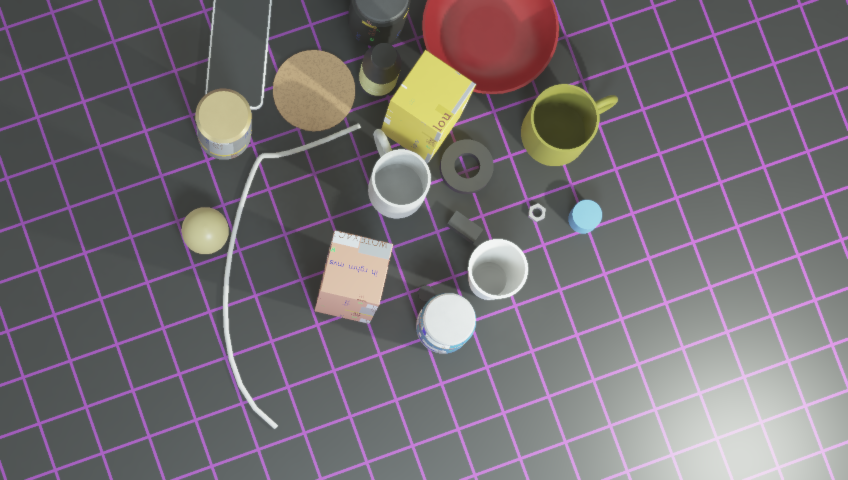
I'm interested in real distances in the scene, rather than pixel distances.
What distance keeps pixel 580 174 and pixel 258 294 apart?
0.426 m

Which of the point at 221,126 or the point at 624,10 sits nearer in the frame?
the point at 221,126

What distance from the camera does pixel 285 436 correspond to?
2866 millimetres

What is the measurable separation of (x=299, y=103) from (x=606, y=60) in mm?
388

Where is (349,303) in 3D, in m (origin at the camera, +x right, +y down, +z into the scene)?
(-0.086, 0.073, 2.729)

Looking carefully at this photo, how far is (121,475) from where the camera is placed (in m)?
2.845

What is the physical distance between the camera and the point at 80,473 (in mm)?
2842

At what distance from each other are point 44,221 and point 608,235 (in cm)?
69.2

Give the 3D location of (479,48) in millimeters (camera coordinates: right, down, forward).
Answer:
(69, -238, 2945)

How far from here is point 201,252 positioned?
285.4 centimetres

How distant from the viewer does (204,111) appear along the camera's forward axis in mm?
2789

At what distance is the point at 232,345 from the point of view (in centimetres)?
287.6

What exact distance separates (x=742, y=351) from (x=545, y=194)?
311 mm

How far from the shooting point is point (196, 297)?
113.41 inches

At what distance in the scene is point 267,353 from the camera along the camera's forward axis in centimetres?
287.8
